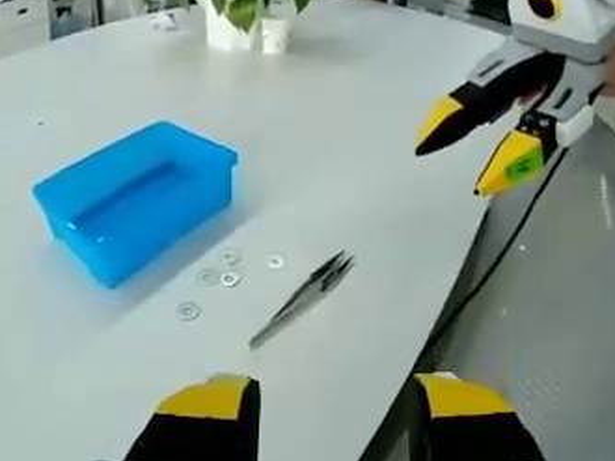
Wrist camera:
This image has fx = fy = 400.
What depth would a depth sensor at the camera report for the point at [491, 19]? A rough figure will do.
473 centimetres.
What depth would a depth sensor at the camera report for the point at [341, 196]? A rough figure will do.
41 centimetres.
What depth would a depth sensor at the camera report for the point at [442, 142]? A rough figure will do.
26 centimetres.
